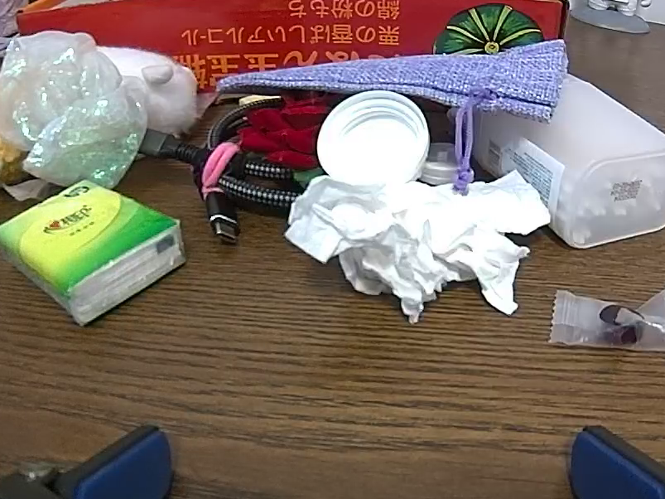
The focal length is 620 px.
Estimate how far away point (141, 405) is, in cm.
17.1
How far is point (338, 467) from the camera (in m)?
0.156
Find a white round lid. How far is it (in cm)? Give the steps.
Position in the image: (371, 139)
Edge pixels: (318, 136), (429, 138)
Span in pixels = sqrt((429 - 318)^2 + (138 - 136)^2) = 111 px
True span: about 4.2 cm
Distance = focal length * true span / span in pixels = 620 * 4.2 / 111 = 23.5 cm
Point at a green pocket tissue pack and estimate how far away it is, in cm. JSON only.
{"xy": [93, 247], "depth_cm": 19.7}
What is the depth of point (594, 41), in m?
0.492
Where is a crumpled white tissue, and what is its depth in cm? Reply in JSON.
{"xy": [412, 239], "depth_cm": 18.4}
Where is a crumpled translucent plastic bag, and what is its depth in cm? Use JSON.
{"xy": [74, 105], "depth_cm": 22.8}
